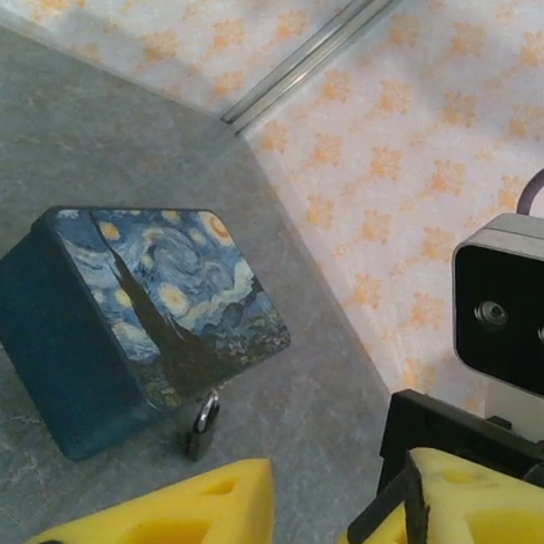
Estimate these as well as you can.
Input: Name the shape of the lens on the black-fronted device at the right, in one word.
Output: Round
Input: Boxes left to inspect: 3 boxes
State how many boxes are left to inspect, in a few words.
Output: 3 boxes
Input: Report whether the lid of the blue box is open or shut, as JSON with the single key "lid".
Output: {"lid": "shut"}
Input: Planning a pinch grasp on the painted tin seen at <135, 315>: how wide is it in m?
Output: Roughly 0.183 m
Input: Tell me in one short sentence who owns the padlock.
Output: I can't tell from the photo who owns the padlock.
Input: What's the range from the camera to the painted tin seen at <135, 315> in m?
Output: Roughly 0.292 m
